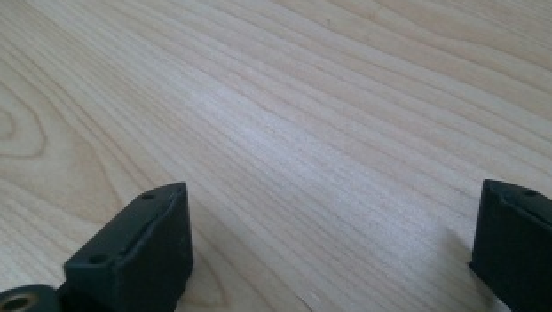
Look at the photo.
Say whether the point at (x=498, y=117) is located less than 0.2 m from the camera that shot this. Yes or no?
yes
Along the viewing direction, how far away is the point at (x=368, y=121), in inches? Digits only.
5
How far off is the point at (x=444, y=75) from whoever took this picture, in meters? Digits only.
0.13
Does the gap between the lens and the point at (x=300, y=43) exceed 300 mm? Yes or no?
no
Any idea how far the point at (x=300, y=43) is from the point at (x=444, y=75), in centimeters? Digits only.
5
